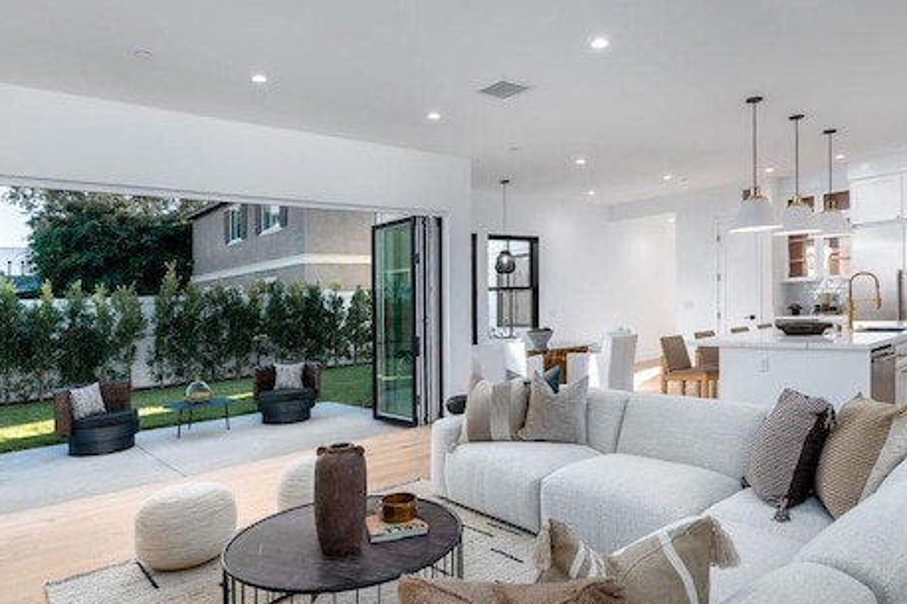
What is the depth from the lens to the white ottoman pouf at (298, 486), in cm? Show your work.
Opposite edges: (295, 458), (295, 507)
True size parallel to the image plane ≈ 27.7 cm
Size in the image = 507 - 458 = 49 px
Focal length ≈ 630 px
Distance from the camera = focal length * true size / size in the image = 630 * 27.7 / 49 = 356.1 cm
